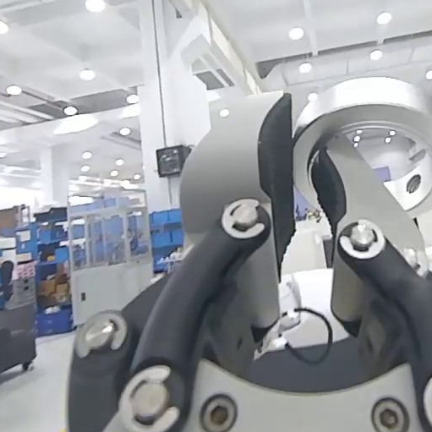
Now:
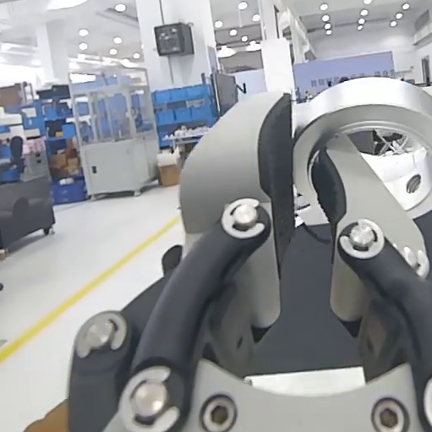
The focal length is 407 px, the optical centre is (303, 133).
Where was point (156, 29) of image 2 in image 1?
[158, 151]
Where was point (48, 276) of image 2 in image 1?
[23, 418]
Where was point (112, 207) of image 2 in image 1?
hidden
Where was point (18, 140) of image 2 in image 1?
[8, 265]
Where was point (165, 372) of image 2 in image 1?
on the gripper
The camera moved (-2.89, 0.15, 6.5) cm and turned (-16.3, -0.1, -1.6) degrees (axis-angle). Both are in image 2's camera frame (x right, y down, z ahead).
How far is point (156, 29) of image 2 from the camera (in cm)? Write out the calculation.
Same point in image 1: (158, 151)
Lens distortion: small
Corrected for the turn = (158, 151) rotated by (16.3, 0.1, 1.6) degrees = (156, 29)
Parallax in x = 156 - 156 = 0 px, too small to triangulate
Depth: about 559.6 cm
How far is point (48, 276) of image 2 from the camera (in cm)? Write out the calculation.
Same point in image 1: (23, 418)
Lens distortion: too large to triangulate
Depth: about 324.3 cm
